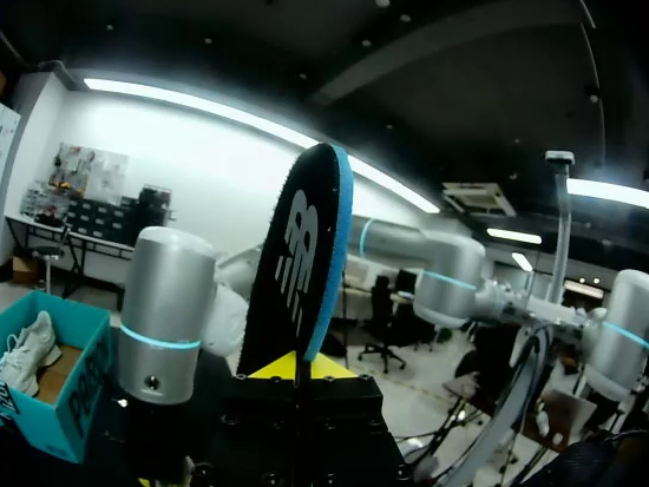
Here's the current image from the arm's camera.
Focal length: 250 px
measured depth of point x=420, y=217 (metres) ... 4.70
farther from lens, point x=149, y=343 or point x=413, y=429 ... point x=413, y=429
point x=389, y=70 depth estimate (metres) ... 1.81
